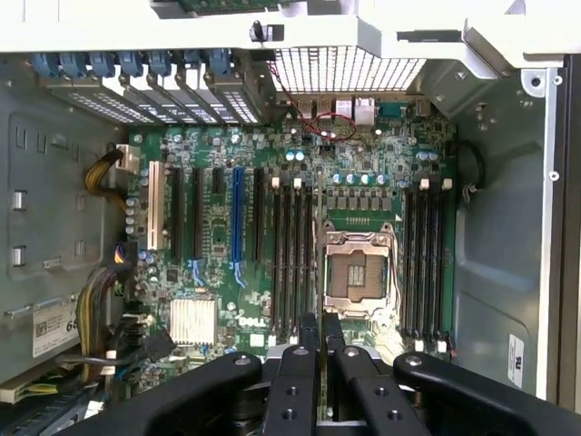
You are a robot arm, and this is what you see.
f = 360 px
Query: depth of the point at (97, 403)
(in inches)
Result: Roughly 12.6 in from the viewpoint.
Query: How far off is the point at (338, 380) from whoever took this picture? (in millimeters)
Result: Estimated at 104 mm.
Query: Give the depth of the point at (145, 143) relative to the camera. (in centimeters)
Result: Close to 35.9 cm.
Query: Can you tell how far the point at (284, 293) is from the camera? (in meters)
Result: Its depth is about 0.346 m.
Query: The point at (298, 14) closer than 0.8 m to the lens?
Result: Yes.
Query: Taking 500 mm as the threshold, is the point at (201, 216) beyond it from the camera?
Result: No.
